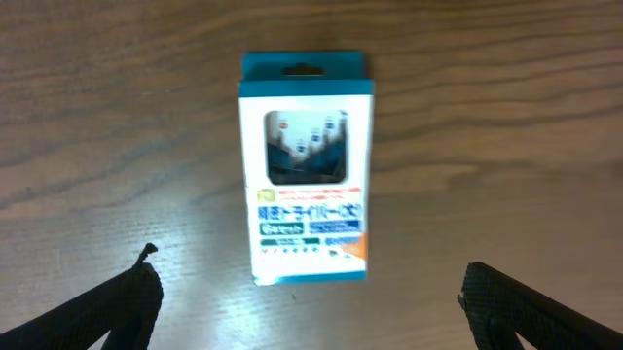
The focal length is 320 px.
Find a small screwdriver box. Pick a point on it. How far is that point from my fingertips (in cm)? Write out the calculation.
Where the fingertips would meet: at (307, 289), depth ≈ 9.5 cm
Small screwdriver box: at (306, 88), depth ≈ 18.0 cm
Forward = object depth - fingertip depth = 18.0 - 9.5 = 8.5 cm
Right of the fingertips ≈ -0.1 cm
Down from the fingertips ≈ -8.3 cm
Total distance = √(forward² + right² + down²) = √(8.5² + (-0.1)² + (-8.3)²) = 11.9 cm
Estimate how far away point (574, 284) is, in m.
0.252
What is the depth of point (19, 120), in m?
0.193
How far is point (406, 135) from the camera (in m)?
0.212
